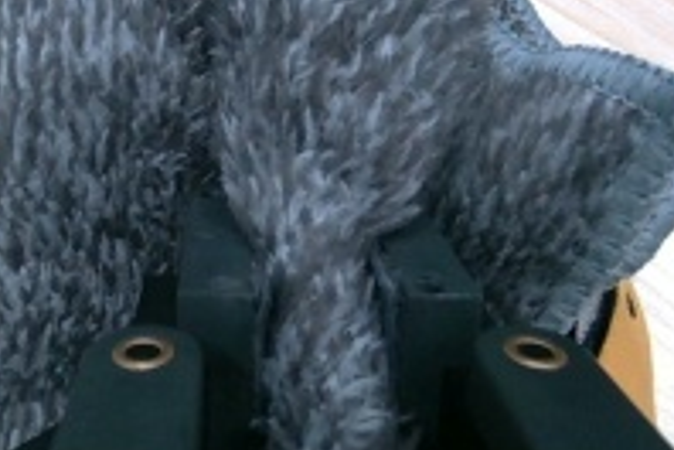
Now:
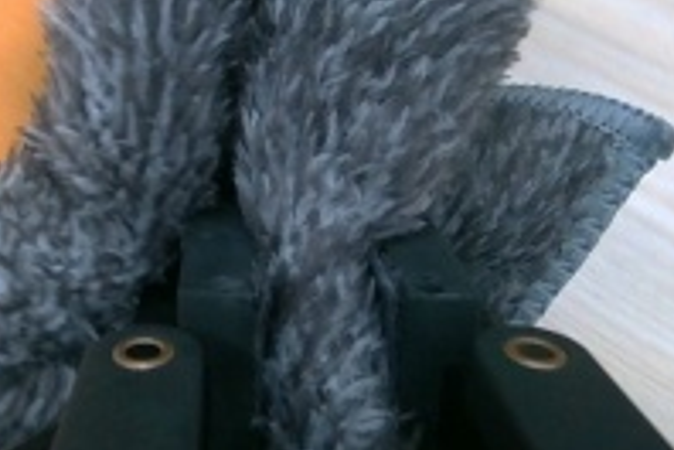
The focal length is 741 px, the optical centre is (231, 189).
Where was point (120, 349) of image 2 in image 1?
on the gripper
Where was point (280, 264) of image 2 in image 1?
moved
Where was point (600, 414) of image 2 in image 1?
on the gripper
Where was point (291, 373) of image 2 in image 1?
moved
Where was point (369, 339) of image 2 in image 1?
moved
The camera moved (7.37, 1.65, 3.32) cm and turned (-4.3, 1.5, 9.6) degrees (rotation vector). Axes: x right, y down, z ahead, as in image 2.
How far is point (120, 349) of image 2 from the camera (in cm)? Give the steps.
Match in image 1: it moves with the camera, so can't triangulate
Depth by eye: about 7.4 cm
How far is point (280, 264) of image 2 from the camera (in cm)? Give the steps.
Match in image 1: it moved, so can't triangulate
Depth by eye: about 8.7 cm
